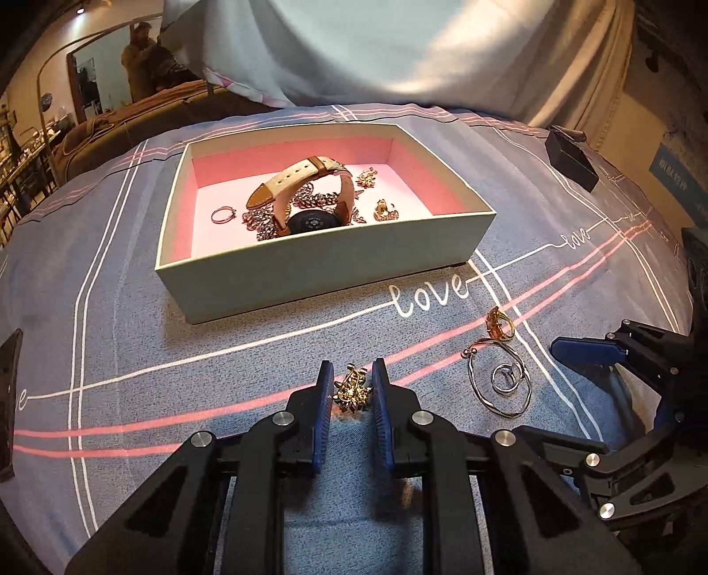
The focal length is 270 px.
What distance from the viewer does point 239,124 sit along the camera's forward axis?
30.0 cm

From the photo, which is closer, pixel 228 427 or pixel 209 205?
pixel 228 427

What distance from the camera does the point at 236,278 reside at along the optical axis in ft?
0.405

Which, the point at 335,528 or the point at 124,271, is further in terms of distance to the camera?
the point at 124,271

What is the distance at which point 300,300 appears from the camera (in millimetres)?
156

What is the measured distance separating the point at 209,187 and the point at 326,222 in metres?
0.127

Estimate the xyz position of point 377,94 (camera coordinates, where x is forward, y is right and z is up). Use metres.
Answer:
(0.390, 0.042, 0.367)

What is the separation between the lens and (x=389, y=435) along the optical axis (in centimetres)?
7.4

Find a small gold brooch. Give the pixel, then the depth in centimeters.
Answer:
[352, 392], 12.6 centimeters

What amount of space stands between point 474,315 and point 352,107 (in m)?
0.373

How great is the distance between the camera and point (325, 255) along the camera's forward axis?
13.5 cm

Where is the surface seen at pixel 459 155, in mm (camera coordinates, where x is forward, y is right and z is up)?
(305, 140, 188)

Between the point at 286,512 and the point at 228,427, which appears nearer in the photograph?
the point at 286,512

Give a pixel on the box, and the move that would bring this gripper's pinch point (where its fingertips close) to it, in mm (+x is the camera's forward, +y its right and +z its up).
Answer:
(319, 274), offset (15, -18, 47)

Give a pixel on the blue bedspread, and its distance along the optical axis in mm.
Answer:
(133, 319), 134 mm

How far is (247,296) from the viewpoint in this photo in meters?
0.137

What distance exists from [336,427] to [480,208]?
0.165 meters

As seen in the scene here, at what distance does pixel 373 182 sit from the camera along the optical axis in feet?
0.778

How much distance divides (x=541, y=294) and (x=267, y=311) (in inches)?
8.23

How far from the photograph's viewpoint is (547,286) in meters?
0.193
